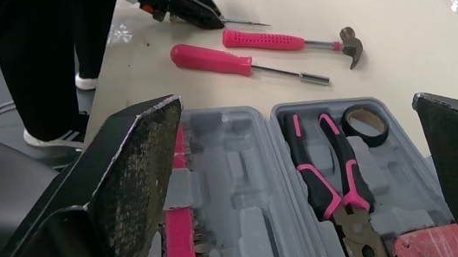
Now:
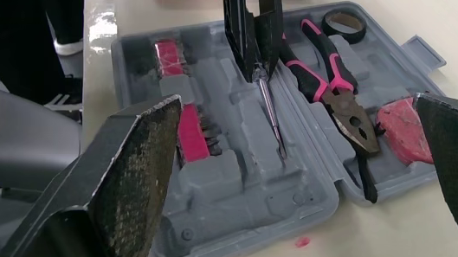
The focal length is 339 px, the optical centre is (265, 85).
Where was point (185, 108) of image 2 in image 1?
[180, 212]
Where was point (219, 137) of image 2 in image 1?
[212, 252]
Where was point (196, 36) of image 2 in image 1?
[207, 121]
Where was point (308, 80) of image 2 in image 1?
[320, 192]
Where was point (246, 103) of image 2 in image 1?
[248, 213]
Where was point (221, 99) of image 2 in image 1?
[221, 204]
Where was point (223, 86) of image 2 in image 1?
[226, 187]
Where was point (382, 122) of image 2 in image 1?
[399, 256]
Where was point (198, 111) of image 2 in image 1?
[194, 216]
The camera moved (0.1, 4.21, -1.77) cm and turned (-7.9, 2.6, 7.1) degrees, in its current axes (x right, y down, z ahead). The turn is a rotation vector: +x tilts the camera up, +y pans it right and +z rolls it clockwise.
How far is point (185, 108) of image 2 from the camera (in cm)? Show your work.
Same point in image 1: (180, 212)
Lens distortion: small
With the camera's turn undone = (180, 212) rotated by (7.9, -2.6, -7.1) degrees = (181, 172)
Shift in y = 172 − 108 = 64 px
Pixels from centre = 172 − 85 = 87 px
Depth = (focal length × move down − pixels from centre × move ahead) / shift = (339 × 4.21 − 87 × (-1.77)) / 64 = (1427.19 − (-153.99)) / 64 = 1581.18 / 64 = 24.7 cm
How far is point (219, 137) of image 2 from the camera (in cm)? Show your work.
Same point in image 1: (212, 252)
Lens distortion: small
With the camera's turn undone = (212, 252) rotated by (7.9, -2.6, -7.1) degrees = (217, 204)
Shift in y = 204 − 137 = 67 px
Pixels from centre = 204 − 85 = 119 px
Depth = (focal length × move down − pixels from centre × move ahead) / shift = (339 × 4.21 − 119 × (-1.77)) / 67 = (1427.19 − (-210.63)) / 67 = 1637.82 / 67 = 24.4 cm
